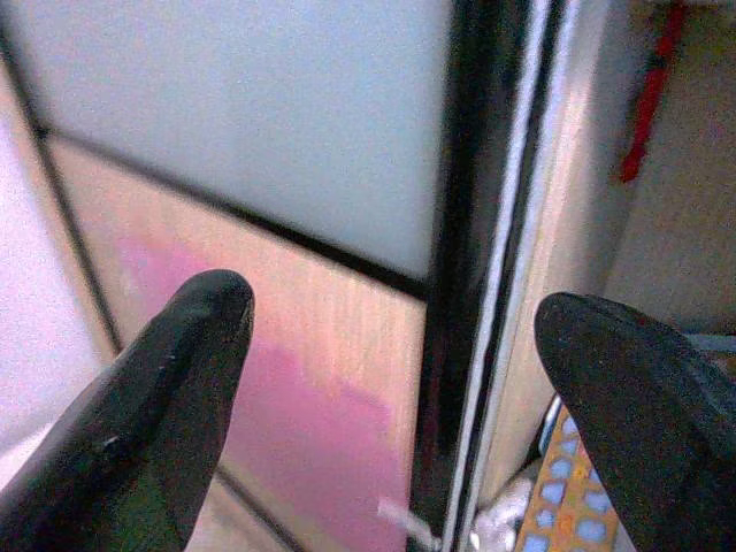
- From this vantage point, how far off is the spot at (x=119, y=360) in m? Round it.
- 0.07m
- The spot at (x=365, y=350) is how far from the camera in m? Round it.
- 0.35m
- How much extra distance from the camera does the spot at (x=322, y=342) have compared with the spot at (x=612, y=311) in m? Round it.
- 0.29m
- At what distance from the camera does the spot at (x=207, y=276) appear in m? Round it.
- 0.09m
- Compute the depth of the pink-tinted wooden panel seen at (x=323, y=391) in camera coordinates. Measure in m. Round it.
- 0.41m
